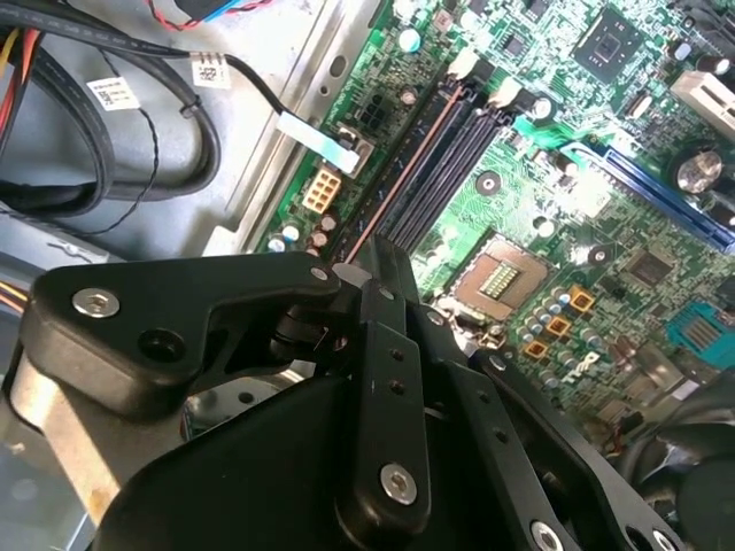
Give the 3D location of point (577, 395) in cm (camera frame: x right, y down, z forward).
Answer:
(13.1, 7.5, 28.2)

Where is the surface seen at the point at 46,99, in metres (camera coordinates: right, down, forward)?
(-0.139, -0.077, 0.196)

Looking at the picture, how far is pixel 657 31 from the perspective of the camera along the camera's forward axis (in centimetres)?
18.4

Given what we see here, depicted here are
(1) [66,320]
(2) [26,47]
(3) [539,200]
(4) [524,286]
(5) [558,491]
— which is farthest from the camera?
(4) [524,286]

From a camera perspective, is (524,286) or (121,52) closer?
(121,52)

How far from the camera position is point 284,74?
200 mm

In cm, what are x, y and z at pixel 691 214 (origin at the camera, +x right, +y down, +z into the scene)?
(15.6, -2.9, 21.5)

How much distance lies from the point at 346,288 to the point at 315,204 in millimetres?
90

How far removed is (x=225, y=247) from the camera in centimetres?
22.8

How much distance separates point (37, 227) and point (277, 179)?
0.098m

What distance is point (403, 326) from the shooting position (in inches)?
4.28

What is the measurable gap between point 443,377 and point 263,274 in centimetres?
4.5

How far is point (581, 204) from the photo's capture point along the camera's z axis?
0.722ft

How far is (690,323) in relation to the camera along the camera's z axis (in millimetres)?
247

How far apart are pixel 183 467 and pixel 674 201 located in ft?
0.769

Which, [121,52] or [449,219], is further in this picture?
[449,219]

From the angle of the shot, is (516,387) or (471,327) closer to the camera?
(516,387)

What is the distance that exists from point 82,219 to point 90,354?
0.195 m

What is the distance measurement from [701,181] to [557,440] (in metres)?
0.182

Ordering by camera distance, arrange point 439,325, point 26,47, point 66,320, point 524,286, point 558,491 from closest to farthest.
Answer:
point 66,320, point 558,491, point 439,325, point 26,47, point 524,286

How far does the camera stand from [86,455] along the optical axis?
6.1 centimetres

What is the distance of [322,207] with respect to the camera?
20.4cm

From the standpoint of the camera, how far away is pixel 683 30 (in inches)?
7.26
